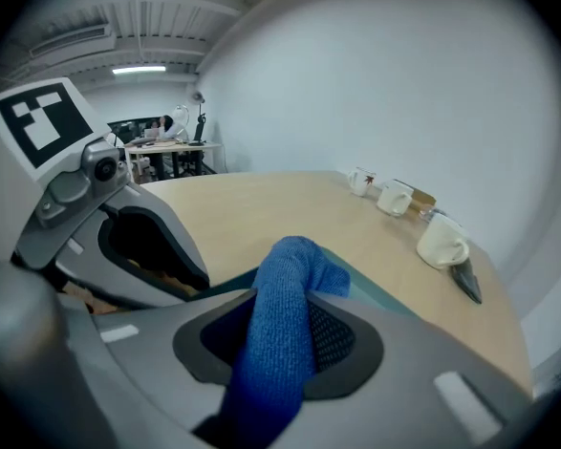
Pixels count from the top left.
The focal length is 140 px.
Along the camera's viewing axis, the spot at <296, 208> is 31.2 centimetres out.
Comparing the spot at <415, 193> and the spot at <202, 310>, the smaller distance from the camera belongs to the spot at <202, 310>.
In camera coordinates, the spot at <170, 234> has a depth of 10.4 centimetres.
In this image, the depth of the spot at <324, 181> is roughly 56.4 centimetres.
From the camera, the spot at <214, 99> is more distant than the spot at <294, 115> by 103.2 centimetres.
